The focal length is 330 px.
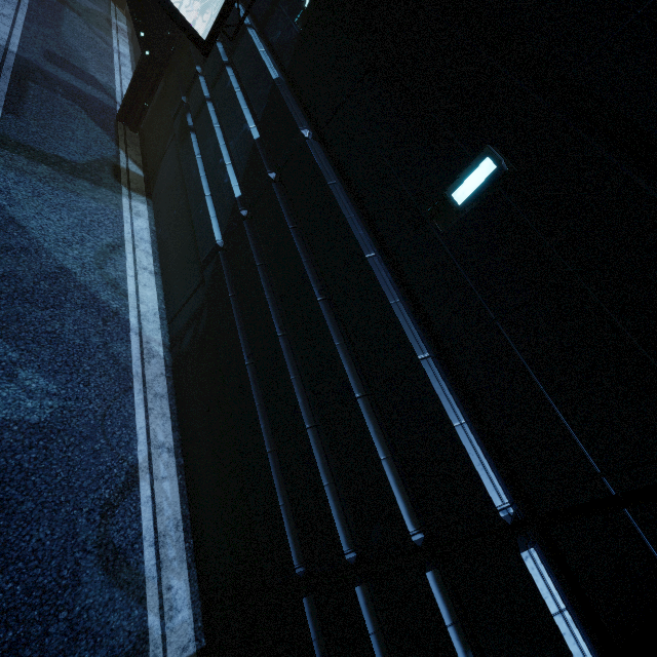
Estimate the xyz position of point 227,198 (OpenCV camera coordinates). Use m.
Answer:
(-2.14, -2.75, 6.95)

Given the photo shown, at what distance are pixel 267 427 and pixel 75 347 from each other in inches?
186

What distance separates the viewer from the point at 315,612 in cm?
404

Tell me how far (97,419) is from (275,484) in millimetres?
4070

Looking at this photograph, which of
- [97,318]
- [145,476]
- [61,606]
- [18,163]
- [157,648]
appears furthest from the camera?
[18,163]

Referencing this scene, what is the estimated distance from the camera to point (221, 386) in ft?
21.1

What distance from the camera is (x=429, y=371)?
3.46 m

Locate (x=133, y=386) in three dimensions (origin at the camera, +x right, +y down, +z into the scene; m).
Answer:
(-4.24, 1.27, 7.17)

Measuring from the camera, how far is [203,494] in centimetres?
629

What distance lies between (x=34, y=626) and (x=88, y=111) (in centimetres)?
1399

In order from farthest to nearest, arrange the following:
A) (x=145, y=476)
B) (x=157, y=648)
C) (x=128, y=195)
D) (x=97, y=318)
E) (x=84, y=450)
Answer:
1. (x=128, y=195)
2. (x=97, y=318)
3. (x=145, y=476)
4. (x=84, y=450)
5. (x=157, y=648)

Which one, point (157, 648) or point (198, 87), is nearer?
point (157, 648)

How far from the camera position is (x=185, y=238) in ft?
28.2

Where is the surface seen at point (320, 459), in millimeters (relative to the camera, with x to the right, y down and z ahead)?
(-101, 1709, 4289)

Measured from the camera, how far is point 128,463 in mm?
6297

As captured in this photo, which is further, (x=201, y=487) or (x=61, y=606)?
(x=201, y=487)

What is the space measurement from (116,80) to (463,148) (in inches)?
645

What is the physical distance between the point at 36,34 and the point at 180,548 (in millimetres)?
17245

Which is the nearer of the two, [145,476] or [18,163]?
[145,476]

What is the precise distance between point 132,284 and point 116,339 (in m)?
1.80

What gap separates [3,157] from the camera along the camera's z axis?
806 centimetres

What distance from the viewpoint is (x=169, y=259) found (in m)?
9.10

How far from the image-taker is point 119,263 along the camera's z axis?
8680 mm
